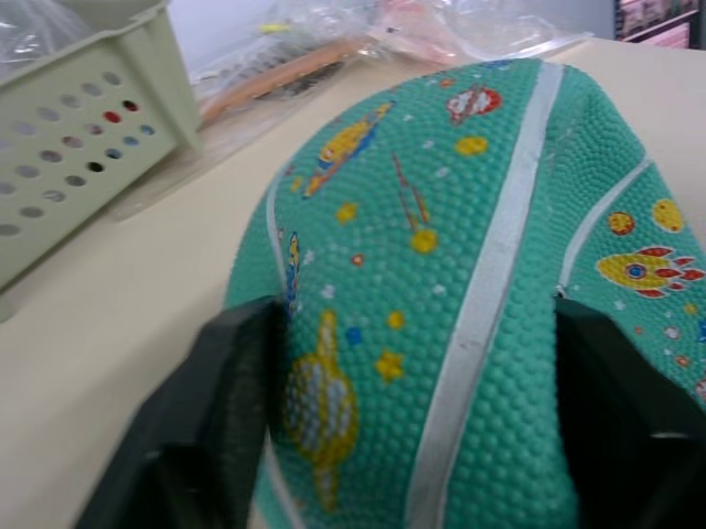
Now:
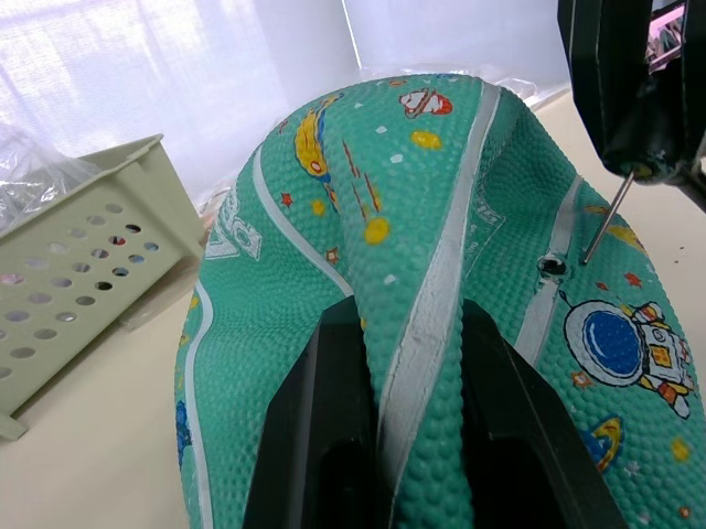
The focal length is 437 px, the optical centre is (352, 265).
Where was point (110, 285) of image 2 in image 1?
[102, 168]
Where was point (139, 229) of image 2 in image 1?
[137, 108]
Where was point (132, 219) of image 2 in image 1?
[131, 95]
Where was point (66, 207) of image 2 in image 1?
[60, 68]
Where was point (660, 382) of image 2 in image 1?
out of view
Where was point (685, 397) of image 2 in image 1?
out of view
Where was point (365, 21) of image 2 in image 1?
out of view
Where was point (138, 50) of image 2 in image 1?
out of view
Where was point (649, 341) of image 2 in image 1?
out of view
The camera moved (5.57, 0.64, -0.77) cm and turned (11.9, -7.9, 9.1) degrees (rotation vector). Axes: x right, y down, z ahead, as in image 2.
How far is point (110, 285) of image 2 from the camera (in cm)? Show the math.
Same point in image 1: (102, 168)
Lens distortion: small
With the camera's turn undone = (102, 168) rotated by (-11.9, 7.9, -9.1) degrees = (175, 296)
Parallax in x = 175 - 110 = 65 px
Pixels from centre = 175 - 352 = -177 px
Depth = (focal length * move right - pixels from centre * move ahead) / parallax = (437 * 5.57 - (-177) * (-0.77)) / 65 = (2434.09 - 136.29) / 65 = 2297.8 / 65 = 35.4 cm
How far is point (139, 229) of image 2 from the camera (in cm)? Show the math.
Same point in image 1: (137, 108)
Lens distortion: small
With the camera's turn undone = (137, 108) rotated by (-11.9, 7.9, -9.1) degrees = (202, 238)
Parallax in x = 202 - 139 = 63 px
Pixels from centre = 202 - 352 = -150 px
Depth = (focal length * move right - pixels from centre * move ahead) / parallax = (437 * 5.57 - (-150) * (-0.77)) / 63 = (2434.09 - 115.5) / 63 = 2318.59 / 63 = 36.8 cm
